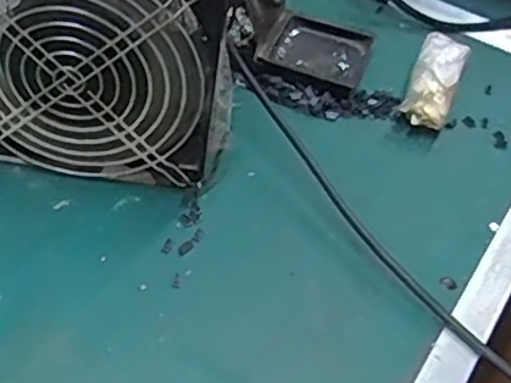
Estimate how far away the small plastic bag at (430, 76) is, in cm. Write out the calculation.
Opposite edges: (449, 36), (418, 127)
Real size ≈ 6.5 cm
Size in pixels = √((449 - 418)² + (127 - 36)²) = 96 px
Focal length ≈ 700 px
Distance from the camera = focal length · real size / size in pixels = 700 · 6.5 / 96 = 47.4 cm
